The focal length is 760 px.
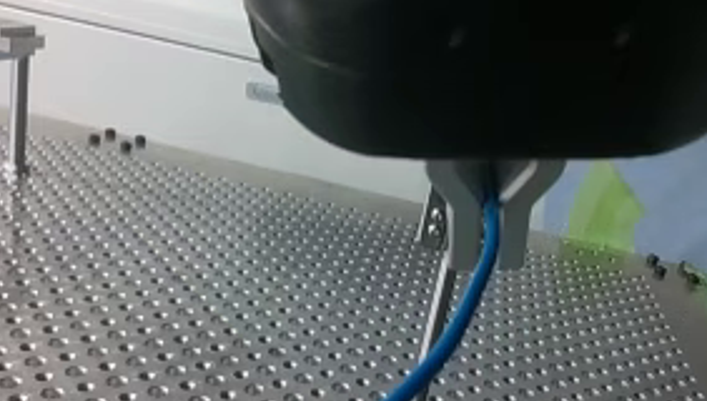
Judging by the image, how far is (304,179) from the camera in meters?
0.739

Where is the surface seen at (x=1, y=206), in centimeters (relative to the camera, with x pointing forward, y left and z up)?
(54.8, 23.9, -0.5)

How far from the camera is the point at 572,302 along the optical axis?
1.845 feet

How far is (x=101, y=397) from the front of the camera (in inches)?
14.05

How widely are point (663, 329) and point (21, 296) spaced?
0.425 meters

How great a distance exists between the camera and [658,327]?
1.792 ft

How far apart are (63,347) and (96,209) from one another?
0.654ft

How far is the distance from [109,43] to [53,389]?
0.962 metres

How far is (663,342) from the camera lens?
0.524 m

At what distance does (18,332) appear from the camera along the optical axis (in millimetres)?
401

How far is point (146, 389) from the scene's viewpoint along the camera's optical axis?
1.207ft

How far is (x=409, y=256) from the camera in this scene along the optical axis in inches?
23.38

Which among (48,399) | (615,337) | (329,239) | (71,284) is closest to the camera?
(48,399)

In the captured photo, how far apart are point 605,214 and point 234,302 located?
0.414 meters

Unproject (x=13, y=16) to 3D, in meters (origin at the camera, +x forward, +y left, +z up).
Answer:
(1.254, 0.523, 0.285)

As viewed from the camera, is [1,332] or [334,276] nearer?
[1,332]

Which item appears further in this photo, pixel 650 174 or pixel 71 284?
pixel 650 174

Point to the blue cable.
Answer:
[439, 354]
